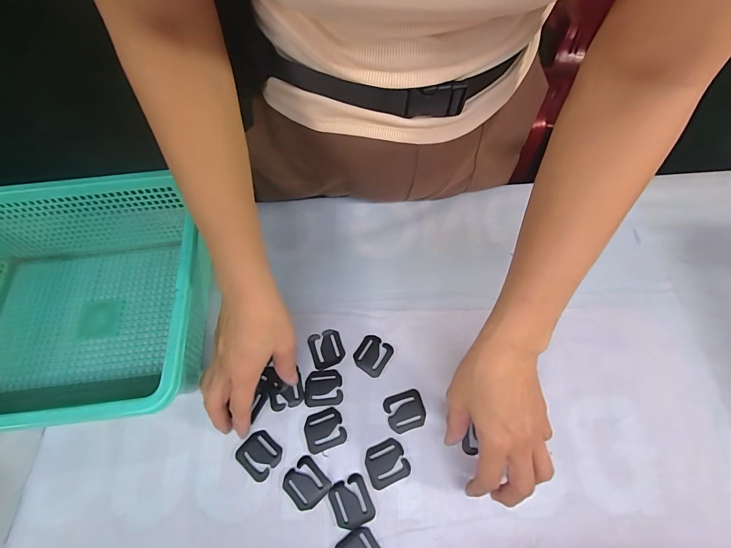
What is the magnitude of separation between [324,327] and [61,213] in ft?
1.040

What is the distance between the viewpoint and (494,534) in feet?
0.981

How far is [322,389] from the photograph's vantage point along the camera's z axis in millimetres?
355

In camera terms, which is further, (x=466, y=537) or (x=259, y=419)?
(x=259, y=419)

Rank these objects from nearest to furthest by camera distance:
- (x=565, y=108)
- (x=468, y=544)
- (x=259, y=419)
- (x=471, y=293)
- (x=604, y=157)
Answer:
(x=604, y=157)
(x=565, y=108)
(x=468, y=544)
(x=259, y=419)
(x=471, y=293)

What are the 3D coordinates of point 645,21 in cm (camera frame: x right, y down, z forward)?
(15.8, -14.2, 19.2)

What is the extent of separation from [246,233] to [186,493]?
25.1 cm

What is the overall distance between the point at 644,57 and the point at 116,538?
0.540 m

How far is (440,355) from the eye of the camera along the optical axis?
0.365 m

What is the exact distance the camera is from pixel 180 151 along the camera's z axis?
0.860 ft

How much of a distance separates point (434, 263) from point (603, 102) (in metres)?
0.229

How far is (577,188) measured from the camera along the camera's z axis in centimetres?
24.2

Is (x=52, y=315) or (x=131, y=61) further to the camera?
(x=52, y=315)

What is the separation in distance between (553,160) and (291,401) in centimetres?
32.3

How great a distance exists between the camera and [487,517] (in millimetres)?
305

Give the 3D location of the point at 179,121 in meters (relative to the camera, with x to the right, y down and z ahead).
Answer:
(-0.140, -0.115, 0.257)

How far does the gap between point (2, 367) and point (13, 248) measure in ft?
0.464

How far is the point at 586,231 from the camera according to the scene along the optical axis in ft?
0.780

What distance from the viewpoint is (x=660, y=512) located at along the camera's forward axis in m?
0.298

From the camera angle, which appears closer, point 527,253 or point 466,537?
point 527,253

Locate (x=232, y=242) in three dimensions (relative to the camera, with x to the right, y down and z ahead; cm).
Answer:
(-10.7, -2.5, 27.4)

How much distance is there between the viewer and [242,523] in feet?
1.015

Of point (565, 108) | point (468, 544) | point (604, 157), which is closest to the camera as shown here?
point (604, 157)
